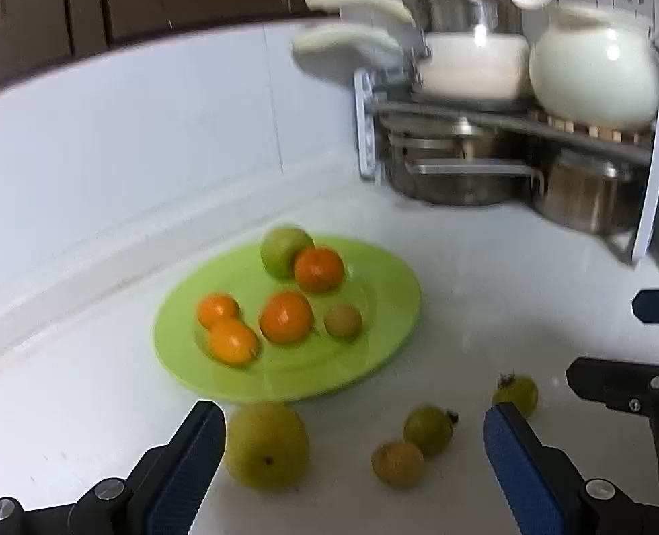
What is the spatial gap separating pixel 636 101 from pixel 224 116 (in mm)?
451

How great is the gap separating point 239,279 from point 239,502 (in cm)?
22.9

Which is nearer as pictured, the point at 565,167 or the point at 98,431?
the point at 98,431

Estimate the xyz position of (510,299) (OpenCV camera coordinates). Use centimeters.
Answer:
(15.7, 2.6, 33.5)

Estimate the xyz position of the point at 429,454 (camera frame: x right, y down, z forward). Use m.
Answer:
(0.056, 0.106, 0.213)

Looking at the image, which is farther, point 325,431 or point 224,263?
point 224,263

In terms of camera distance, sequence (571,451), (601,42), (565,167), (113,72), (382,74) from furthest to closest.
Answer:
(382,74) → (565,167) → (113,72) → (601,42) → (571,451)

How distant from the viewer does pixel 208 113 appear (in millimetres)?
447

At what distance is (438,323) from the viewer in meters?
0.32

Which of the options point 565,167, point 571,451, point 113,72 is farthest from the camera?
point 565,167

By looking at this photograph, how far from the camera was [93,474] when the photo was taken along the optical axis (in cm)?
22.0

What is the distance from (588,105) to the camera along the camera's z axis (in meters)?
0.33

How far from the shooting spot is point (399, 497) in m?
0.20

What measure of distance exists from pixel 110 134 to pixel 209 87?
0.413 ft

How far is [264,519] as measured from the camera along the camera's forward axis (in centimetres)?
19.2

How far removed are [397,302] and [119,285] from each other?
308mm

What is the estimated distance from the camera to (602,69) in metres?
0.30

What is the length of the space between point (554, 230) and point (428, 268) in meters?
0.18

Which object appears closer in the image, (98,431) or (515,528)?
(515,528)

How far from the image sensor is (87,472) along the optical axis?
221 mm

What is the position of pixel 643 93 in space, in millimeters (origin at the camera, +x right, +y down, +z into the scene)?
(301, -179, 291)

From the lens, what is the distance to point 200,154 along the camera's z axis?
46.0cm

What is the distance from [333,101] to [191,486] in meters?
0.55
